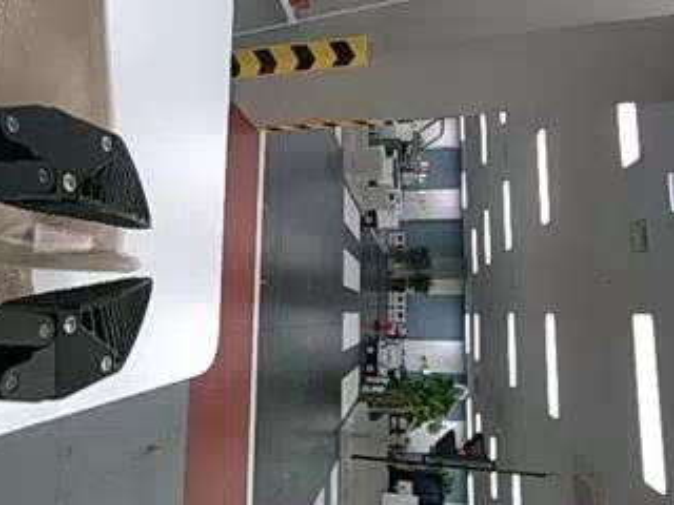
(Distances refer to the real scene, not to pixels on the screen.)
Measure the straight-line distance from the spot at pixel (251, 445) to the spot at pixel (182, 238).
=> 9.3ft.
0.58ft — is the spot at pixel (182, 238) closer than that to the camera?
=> No.
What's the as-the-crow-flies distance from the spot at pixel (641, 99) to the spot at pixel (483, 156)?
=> 25.6ft.
